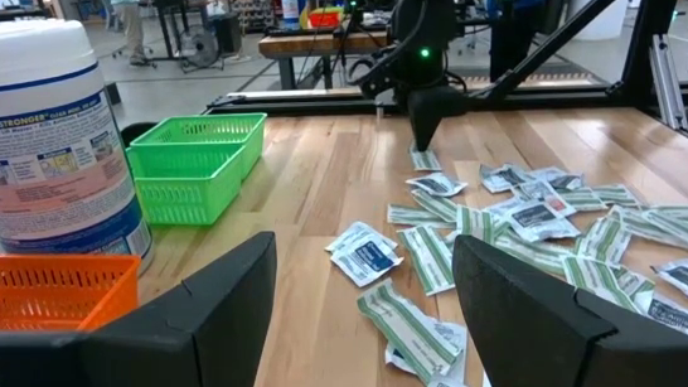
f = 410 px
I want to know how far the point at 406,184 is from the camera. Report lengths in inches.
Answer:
about 19.6in
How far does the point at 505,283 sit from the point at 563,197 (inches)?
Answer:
about 16.3in
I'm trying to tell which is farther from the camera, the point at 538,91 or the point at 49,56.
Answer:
the point at 538,91
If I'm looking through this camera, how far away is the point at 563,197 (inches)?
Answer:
about 17.4in
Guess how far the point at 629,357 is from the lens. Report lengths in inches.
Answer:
about 2.1in
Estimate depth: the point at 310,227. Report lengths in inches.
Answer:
about 16.8in
